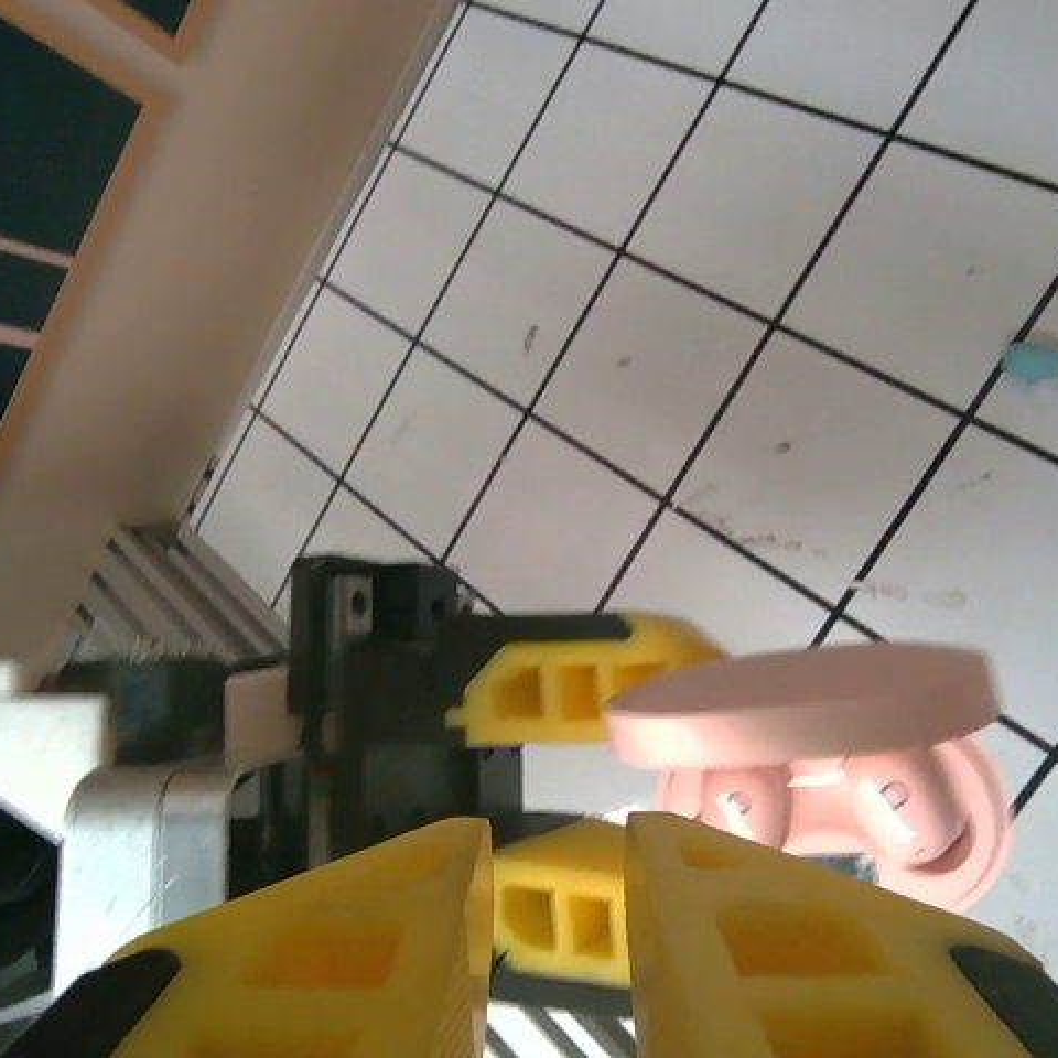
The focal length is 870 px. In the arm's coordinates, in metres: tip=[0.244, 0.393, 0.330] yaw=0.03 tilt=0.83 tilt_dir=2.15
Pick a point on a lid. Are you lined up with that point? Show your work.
Lid: at (783, 706)
Where the gripper would land, going straight down: (750, 808)
Error right in the image ≈ 0.015 m
Error up in the image ≈ 0.017 m
Image right, in the arm's axes = (cos(yaw), sin(yaw)) = (cos(0.03), sin(0.03)) = (1.000, 0.030)
Image up, in the arm's axes = (-sin(yaw), cos(yaw)) = (-0.030, 1.000)
Move = error right * image right + error up * image up = 0.015 * (1.000, 0.030) + 0.017 * (-0.030, 1.000) = (0.014, 0.017) m
Goal = tip + move = (0.244, 0.393) + (0.014, 0.017) = (0.258, 0.410) m
Length of the move = sqrt(0.014^2 + 0.017^2) = 0.022 m
Lined up (within 0.02 m)? 0.022 >= 0.02, so no
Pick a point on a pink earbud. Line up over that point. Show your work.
Pink earbud: at (909, 810)
Where the gripper would land, going straight down: (750, 808)
Error right in the image ≈ 0.025 m
Error up in the image ≈ -0.001 m
Image right, in the arm's axes = (cos(yaw), sin(yaw)) = (cos(0.03), sin(0.03)) = (1.000, 0.030)
Image up, in the arm's axes = (-sin(yaw), cos(yaw)) = (-0.030, 1.000)
Move = error right * image right + error up * image up = 0.025 * (1.000, 0.030) + (-0.001) * (-0.030, 1.000) = (0.025, 0.000) m
Goal = tip + move = (0.244, 0.393) + (0.025, 0.000) = (0.269, 0.393) m
Length of the move = sqrt(0.025^2 + 0.000^2) = 0.025 m
Lined up already (within 0.02 m)? 0.025 >= 0.02, so no
